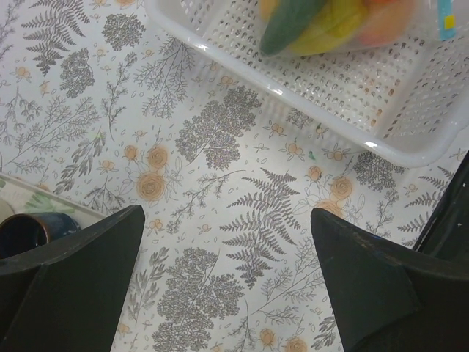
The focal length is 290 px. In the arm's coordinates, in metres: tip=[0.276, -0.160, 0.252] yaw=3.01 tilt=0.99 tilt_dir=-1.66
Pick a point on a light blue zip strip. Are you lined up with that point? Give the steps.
Light blue zip strip: pixel (445, 12)
Where the gripper would land if lowered straight down: (238, 211)
Gap right in the picture ~ 0.248 m
Gap up in the picture ~ 0.238 m
Picture right, in the arm's axes = (cos(yaw), sin(yaw)) = (cos(3.01), sin(3.01)) = (-0.991, 0.131)
Picture up, in the arm's axes = (-sin(yaw), cos(yaw)) = (-0.131, -0.991)
Move = gap right * picture right + gap up * picture up = 0.248 * (-0.991, 0.131) + 0.238 * (-0.131, -0.991) = (-0.277, -0.203) m
Goal = tip + move = (0.276, -0.160) + (-0.277, -0.203) = (-0.001, -0.363) m
Length of the move = sqrt((-0.277)**2 + (-0.203)**2) = 0.343 m
Lined up (within 0.02 m)? 0.343 >= 0.02, so no
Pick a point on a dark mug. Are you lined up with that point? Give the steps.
Dark mug: pixel (23, 231)
Where the gripper would land if lowered straight down: (238, 211)
Gap right in the picture ~ -0.249 m
Gap up in the picture ~ -0.024 m
Picture right, in the arm's axes = (cos(yaw), sin(yaw)) = (cos(3.01), sin(3.01)) = (-0.991, 0.131)
Picture up, in the arm's axes = (-sin(yaw), cos(yaw)) = (-0.131, -0.991)
Move = gap right * picture right + gap up * picture up = -0.249 * (-0.991, 0.131) + (-0.024) * (-0.131, -0.991) = (0.250, -0.009) m
Goal = tip + move = (0.276, -0.160) + (0.250, -0.009) = (0.526, -0.169) m
Length of the move = sqrt(0.250**2 + (-0.009)**2) = 0.250 m
Lined up (within 0.02 m)? 0.250 >= 0.02, so no
